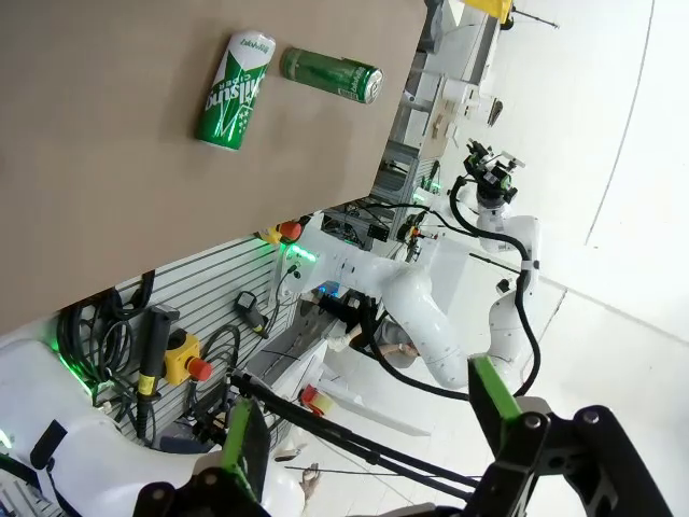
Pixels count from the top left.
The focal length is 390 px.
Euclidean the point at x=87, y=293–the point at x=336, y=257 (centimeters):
72
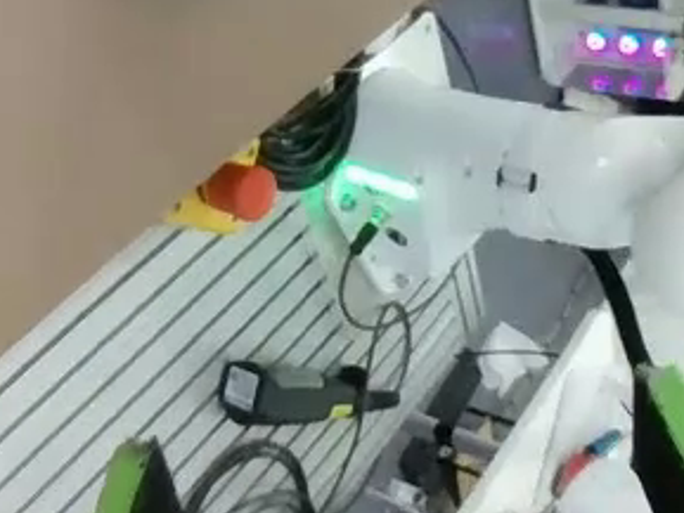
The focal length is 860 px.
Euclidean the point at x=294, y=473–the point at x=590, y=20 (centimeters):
213
